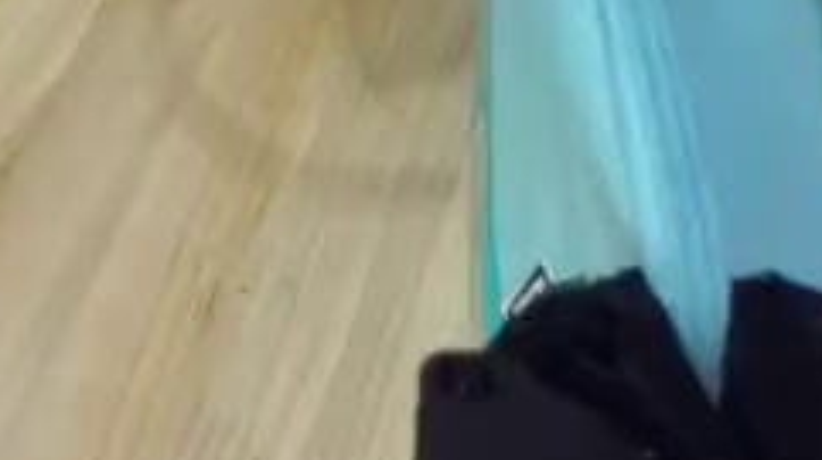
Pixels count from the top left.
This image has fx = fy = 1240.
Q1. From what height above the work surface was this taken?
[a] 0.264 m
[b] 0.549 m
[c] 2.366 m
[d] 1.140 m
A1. a

